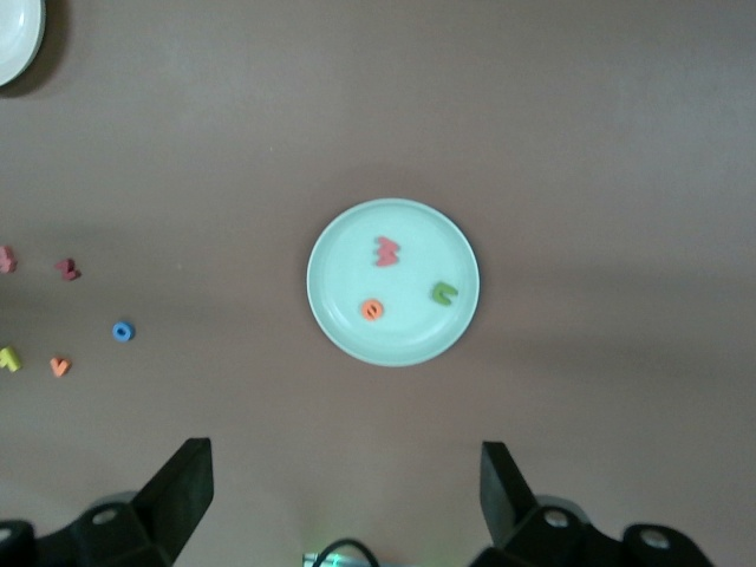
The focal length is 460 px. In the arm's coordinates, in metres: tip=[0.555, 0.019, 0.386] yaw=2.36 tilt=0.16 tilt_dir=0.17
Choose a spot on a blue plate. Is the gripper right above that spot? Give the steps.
Blue plate: pixel (392, 271)
Going straight down, the gripper lands at: (399, 255)
Offset right in the image ≈ -0.009 m
Offset up in the image ≈ -0.018 m
Image right, in the arm's axes = (cos(yaw), sin(yaw)) = (cos(2.36), sin(2.36)) = (-0.710, 0.704)
Image up, in the arm's axes = (-sin(yaw), cos(yaw)) = (-0.704, -0.710)
Move = offset right × image right + offset up × image up = -0.009 × (-0.710, 0.704) + (-0.018) × (-0.704, -0.710) = (0.019, 0.006) m
New position = tip + move = (0.555, 0.019) + (0.019, 0.006) = (0.574, 0.025) m
Distance to move = √(0.019² + 0.006²) = 0.01992 m
Lined up (within 0.02 m)? 0.01992 < 0.02, so yes
